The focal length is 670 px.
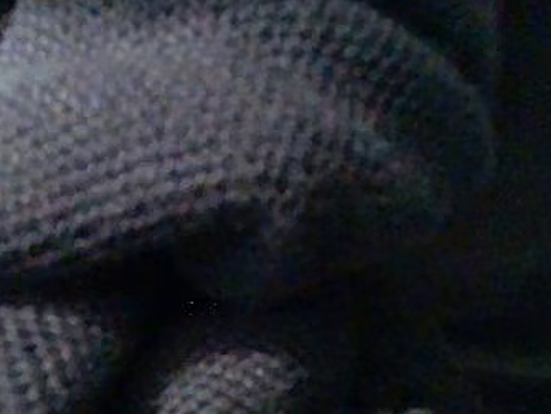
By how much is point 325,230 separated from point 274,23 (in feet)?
0.05

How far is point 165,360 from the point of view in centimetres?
5.3

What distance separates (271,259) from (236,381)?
1.0 centimetres

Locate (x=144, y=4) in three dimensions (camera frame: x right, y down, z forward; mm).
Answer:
(-10, -15, 50)

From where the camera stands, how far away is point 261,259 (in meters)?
0.05

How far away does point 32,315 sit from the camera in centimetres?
4.8

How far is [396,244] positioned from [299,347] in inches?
0.45

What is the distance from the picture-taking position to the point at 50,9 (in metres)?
0.05

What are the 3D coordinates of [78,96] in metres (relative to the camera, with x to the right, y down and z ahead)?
(-0.014, -0.008, 0.048)

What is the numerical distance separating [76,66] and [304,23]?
0.056 feet

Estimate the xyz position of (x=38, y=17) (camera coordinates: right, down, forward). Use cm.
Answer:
(-1.8, -1.5, 5.1)

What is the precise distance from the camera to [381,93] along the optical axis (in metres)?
0.05

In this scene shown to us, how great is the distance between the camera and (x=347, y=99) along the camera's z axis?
0.05 meters

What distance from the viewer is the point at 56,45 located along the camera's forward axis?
50 millimetres

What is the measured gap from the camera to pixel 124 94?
48 millimetres

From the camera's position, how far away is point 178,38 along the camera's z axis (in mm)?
50

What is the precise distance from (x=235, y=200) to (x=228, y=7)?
0.046ft
